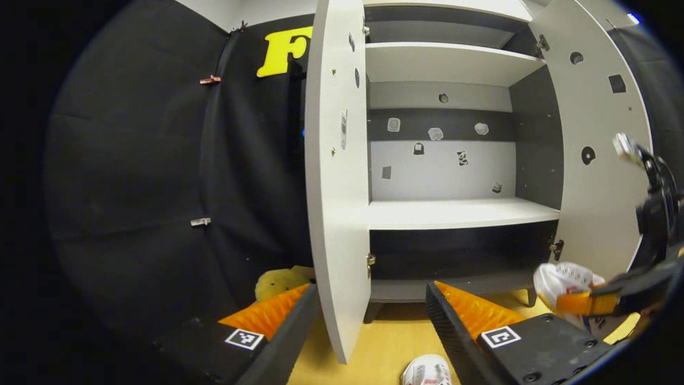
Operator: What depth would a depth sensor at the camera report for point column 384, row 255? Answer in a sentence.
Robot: That's 642mm.
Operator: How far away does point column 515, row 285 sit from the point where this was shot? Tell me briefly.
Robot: Approximately 353mm.
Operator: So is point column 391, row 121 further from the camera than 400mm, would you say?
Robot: yes
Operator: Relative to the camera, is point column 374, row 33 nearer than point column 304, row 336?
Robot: no
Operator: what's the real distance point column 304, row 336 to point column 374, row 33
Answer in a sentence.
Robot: My estimate is 811mm.
